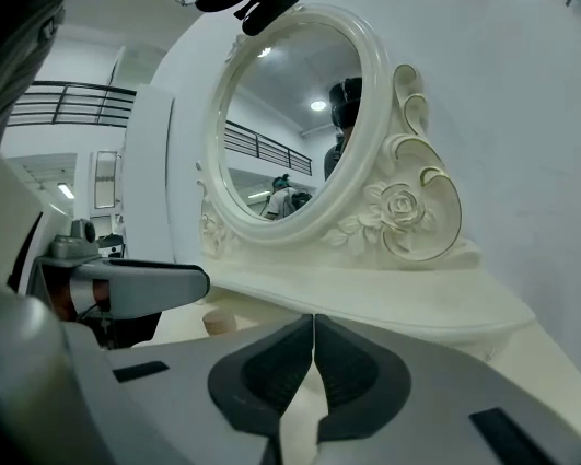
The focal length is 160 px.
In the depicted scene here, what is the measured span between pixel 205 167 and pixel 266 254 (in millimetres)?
341

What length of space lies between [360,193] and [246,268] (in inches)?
11.46

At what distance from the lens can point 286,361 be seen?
7.1cm

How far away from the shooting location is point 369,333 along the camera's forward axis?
69 mm

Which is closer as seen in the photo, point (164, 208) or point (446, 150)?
point (446, 150)

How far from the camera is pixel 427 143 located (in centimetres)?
16.1

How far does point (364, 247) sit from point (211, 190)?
43.6 cm

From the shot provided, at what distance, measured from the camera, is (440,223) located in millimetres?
167

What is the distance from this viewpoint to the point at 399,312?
4.86 inches

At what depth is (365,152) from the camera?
211mm

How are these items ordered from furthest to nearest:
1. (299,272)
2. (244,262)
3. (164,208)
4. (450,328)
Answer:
(164,208), (244,262), (299,272), (450,328)

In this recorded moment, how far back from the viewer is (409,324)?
0.10 meters

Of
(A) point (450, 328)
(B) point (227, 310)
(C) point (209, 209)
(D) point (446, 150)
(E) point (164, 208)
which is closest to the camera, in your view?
(A) point (450, 328)

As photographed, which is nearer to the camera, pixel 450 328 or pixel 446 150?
pixel 450 328

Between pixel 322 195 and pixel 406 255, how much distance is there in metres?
0.16

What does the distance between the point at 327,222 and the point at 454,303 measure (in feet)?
0.68

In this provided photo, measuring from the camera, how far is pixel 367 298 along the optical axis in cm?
16.5

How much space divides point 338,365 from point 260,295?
6.75 inches

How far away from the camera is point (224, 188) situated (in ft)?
1.51

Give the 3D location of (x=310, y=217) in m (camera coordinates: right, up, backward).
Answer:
(0.033, 0.026, -0.278)

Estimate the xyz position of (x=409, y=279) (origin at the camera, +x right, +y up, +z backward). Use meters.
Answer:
(0.159, -0.065, -0.184)

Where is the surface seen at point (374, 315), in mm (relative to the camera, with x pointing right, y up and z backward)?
(75, -76, -128)

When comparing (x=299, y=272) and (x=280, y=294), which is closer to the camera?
(x=280, y=294)
